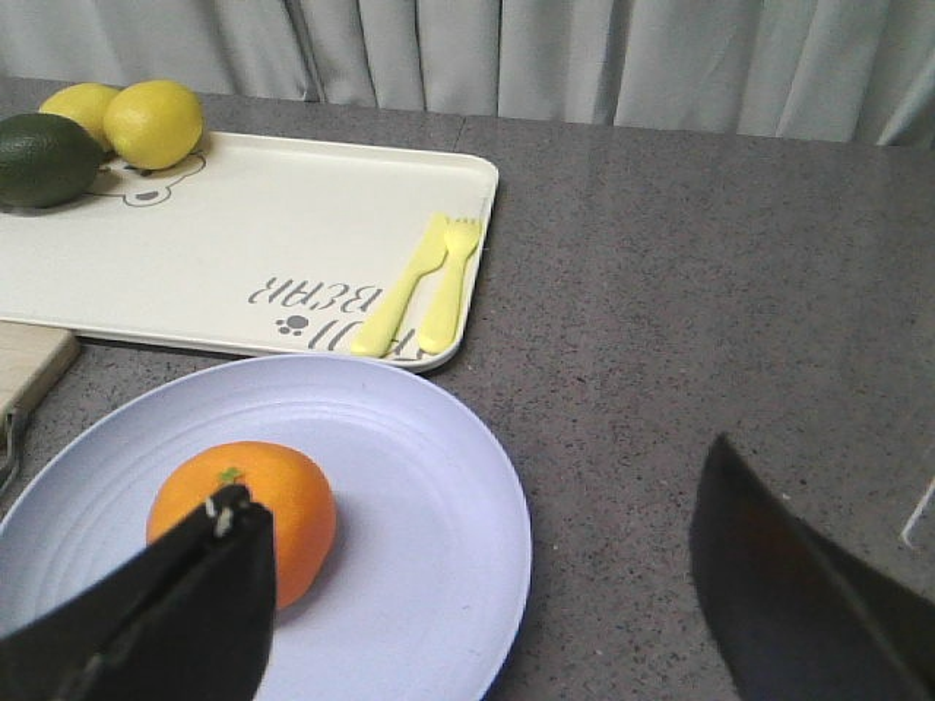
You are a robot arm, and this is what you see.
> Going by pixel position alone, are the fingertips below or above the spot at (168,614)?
The fingertips appear above the spot at (168,614) in the photo.
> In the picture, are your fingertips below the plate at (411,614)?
No.
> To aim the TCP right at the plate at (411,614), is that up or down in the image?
Go down to aim at the plate at (411,614).
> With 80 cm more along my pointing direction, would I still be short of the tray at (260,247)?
No.
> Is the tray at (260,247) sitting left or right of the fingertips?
Going by the photo, left.
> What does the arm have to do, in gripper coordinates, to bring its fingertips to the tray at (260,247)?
You'd move 15.0 cm to the left, 5.2 cm down and 40.5 cm forward.
